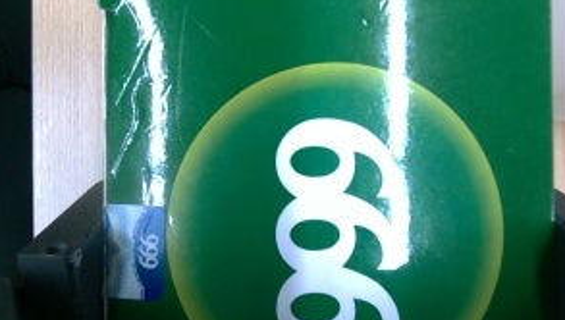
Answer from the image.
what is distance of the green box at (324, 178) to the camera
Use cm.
7.2 cm
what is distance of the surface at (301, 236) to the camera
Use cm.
7.2 cm
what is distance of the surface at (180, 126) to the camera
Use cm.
7.2 cm
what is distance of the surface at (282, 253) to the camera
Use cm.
7.2 cm
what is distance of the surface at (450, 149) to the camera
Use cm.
7.3 cm
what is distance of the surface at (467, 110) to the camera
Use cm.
7.3 cm
